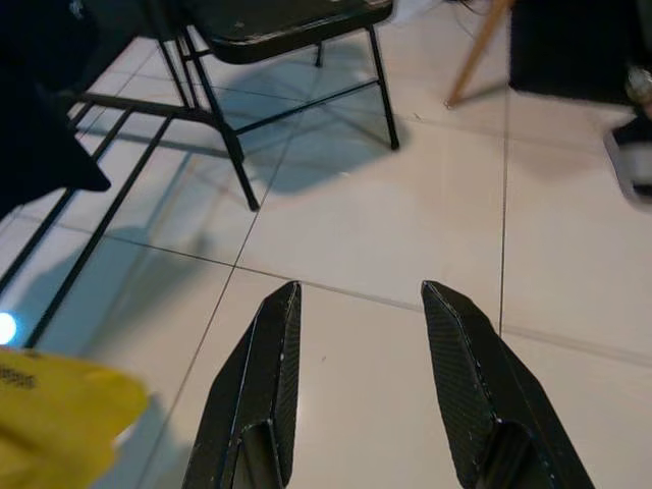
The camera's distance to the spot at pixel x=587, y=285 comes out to 0.863m.
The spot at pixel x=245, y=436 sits 0.066m from the camera.
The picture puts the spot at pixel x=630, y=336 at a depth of 0.816m.
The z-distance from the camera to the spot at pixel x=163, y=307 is 0.836m.
